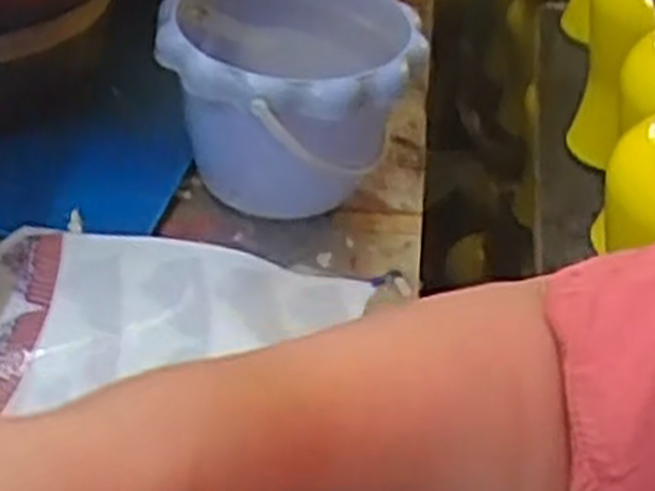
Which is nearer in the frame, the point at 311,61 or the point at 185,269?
the point at 185,269

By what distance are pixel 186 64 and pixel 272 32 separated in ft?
0.415

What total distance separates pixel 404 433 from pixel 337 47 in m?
0.443

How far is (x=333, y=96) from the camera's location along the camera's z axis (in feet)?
1.849

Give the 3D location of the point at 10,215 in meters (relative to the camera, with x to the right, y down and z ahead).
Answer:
(-0.189, -0.018, 0.617)

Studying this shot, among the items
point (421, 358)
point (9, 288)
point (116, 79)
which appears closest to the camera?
point (421, 358)

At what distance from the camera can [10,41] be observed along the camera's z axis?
2.078 ft

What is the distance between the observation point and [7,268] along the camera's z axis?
23.32 inches

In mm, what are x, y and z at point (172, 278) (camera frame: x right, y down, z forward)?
(-88, 18, 587)

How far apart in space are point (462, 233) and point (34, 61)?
2.185 ft

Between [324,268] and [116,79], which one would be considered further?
[116,79]

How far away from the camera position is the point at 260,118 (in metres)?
0.569

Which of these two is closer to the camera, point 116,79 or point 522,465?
point 522,465

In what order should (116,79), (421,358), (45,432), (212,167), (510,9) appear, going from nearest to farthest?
(45,432) → (421,358) → (212,167) → (116,79) → (510,9)

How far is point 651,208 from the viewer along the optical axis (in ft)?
1.972

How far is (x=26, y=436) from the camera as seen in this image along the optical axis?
19.9cm

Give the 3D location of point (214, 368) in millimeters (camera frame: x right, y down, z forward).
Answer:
(-28, 31, 260)

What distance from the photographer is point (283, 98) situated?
558mm

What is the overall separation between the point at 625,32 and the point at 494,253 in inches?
18.74

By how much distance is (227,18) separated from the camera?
26.22 inches

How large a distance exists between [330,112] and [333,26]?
0.135 m

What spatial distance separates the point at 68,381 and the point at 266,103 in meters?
0.179

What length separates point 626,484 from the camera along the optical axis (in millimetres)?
308
